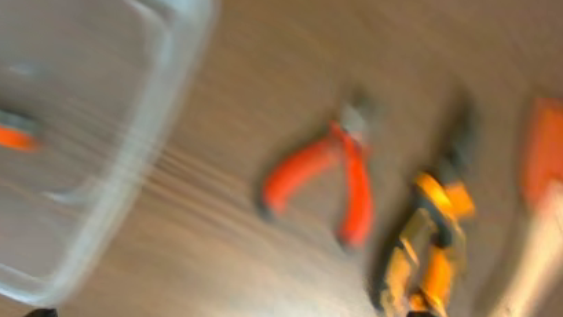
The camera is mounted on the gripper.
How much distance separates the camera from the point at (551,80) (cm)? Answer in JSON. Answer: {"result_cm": 34.3}
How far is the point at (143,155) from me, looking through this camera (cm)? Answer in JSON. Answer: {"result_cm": 30.3}
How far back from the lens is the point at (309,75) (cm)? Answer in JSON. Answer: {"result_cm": 31.4}
